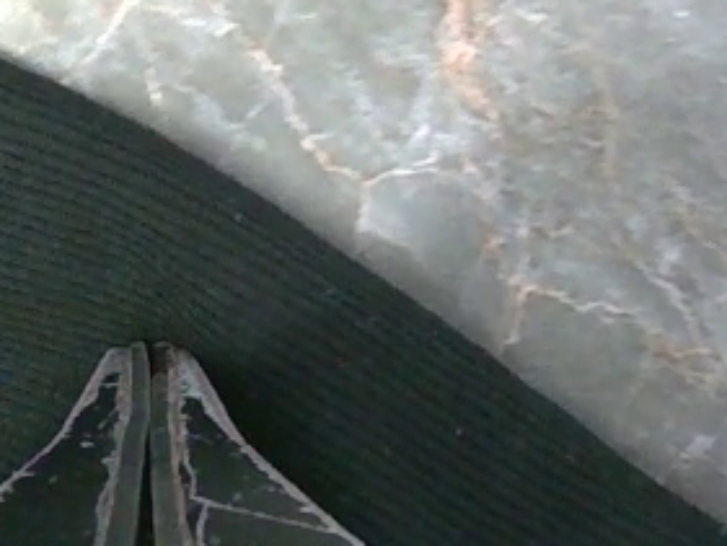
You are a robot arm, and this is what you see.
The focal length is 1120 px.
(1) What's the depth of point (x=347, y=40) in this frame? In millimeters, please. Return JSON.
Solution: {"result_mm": 148}
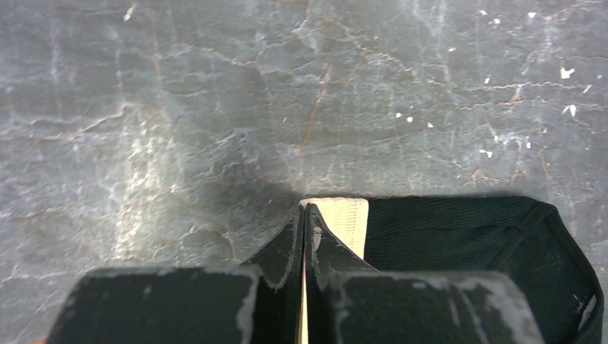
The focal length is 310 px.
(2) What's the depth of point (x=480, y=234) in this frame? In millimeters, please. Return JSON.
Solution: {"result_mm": 190}
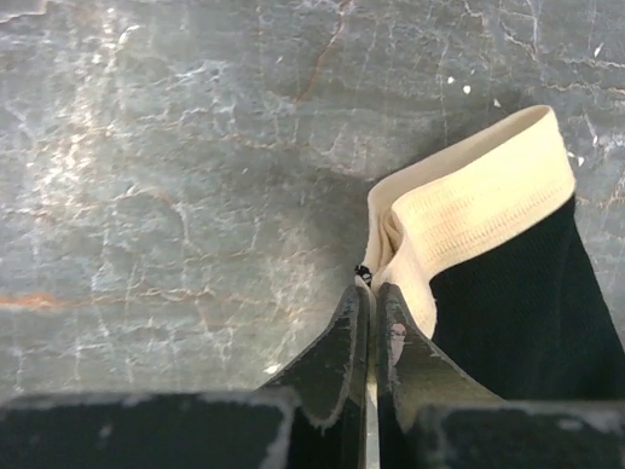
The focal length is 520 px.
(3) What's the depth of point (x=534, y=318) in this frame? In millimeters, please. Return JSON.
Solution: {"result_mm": 212}
